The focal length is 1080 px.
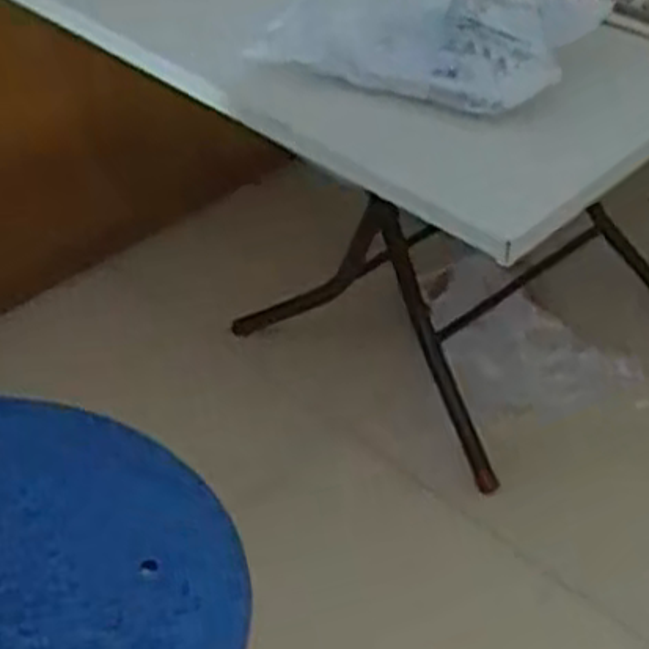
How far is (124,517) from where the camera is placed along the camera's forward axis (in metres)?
1.222

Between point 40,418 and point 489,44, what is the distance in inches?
31.04

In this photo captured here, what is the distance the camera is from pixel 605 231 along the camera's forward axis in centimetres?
131.8

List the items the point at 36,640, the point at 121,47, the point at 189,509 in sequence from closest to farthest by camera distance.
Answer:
the point at 121,47
the point at 36,640
the point at 189,509

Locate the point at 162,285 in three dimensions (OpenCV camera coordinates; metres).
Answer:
(-0.217, -0.053, 1.483)

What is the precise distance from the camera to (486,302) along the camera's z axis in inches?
50.10

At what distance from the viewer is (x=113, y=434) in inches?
51.07

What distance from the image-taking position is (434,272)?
1.428m

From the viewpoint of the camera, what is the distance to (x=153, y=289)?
4.858 ft

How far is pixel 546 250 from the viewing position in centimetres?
130.9

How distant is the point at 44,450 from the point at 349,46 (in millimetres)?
716

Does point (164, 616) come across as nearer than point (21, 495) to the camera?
Yes

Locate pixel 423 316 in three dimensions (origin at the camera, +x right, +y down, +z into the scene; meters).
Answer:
(0.121, -0.010, 1.307)

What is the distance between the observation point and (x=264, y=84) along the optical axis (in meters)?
0.871

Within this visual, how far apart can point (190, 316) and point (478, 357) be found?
0.419 m

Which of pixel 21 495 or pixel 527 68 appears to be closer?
pixel 527 68

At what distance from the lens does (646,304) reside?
1.386 metres

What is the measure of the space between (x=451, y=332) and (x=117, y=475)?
42.2cm

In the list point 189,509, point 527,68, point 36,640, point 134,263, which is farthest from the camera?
point 134,263

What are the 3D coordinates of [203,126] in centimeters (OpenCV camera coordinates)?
(-13.4, -22.1, 121.5)

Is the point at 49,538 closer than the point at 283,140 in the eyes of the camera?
No

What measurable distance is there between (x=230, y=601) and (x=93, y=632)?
137mm

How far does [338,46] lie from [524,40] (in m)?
0.135
